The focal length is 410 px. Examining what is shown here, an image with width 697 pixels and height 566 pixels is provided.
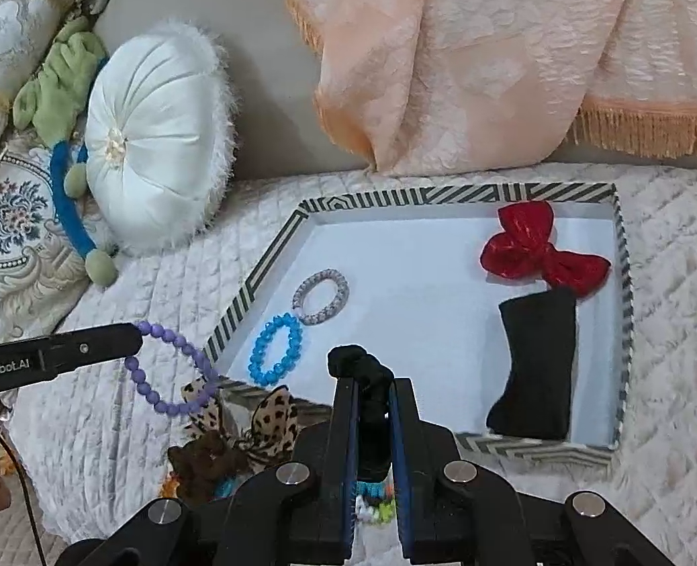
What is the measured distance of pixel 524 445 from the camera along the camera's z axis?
0.643ft

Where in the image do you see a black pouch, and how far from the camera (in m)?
[539,361], 0.221 m

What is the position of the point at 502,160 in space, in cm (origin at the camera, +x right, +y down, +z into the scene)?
(16.4, -13.1, 40.8)

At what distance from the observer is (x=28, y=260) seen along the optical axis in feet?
1.994

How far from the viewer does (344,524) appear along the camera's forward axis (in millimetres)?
68

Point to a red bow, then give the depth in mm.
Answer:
[542,253], 290 mm

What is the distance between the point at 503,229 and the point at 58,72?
0.947 metres

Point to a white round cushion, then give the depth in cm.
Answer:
[156,149], 53.1 cm

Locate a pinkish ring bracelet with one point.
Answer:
(322, 295)

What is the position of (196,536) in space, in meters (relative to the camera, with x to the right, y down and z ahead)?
(-0.029, 0.048, 0.064)

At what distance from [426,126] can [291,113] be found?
232 millimetres

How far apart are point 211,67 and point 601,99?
501 mm

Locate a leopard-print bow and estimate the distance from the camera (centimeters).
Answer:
(270, 415), 26.9 centimeters

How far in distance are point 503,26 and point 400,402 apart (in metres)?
0.372

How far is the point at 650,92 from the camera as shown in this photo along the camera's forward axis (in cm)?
26.9

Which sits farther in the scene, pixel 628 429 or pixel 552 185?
pixel 552 185

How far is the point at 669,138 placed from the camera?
11.32 inches

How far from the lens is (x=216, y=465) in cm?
26.4

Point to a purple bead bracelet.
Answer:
(170, 368)

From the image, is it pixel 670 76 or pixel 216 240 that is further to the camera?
pixel 216 240

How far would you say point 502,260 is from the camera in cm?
30.7

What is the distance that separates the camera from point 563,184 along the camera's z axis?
0.310 metres

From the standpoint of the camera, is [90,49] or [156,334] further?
[90,49]
